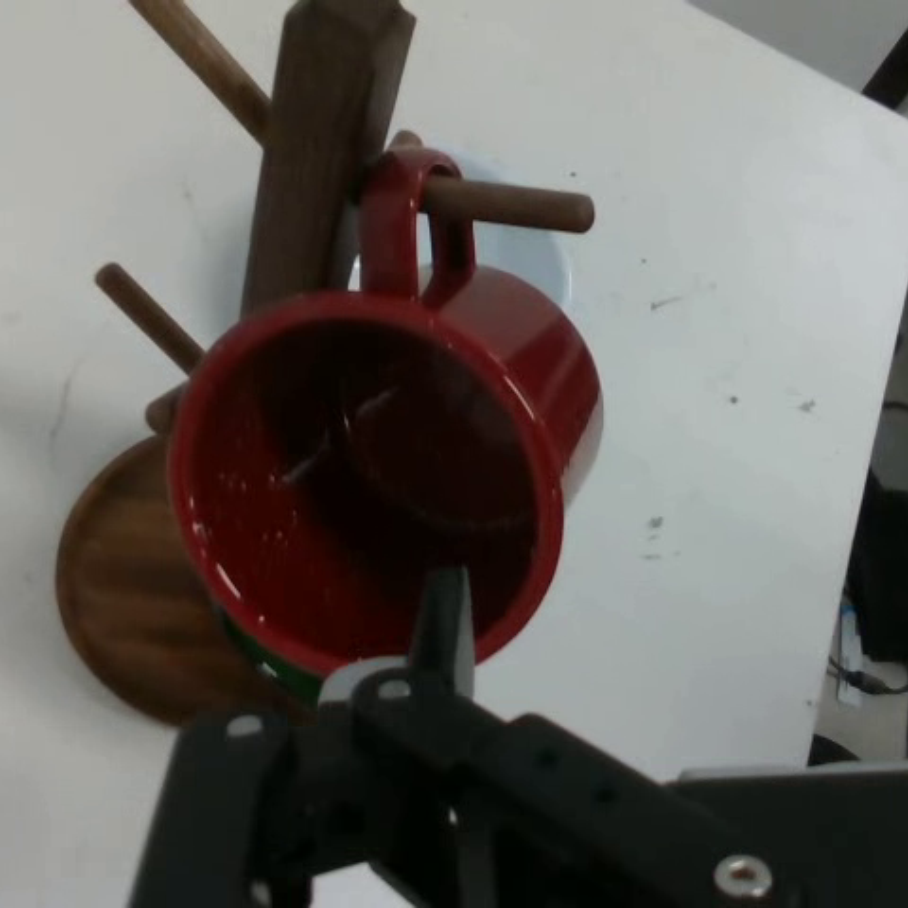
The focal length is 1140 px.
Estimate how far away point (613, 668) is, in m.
0.540
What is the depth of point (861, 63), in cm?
125.1
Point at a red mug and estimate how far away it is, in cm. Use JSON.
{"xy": [388, 434], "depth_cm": 35.1}
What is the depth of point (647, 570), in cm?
57.1
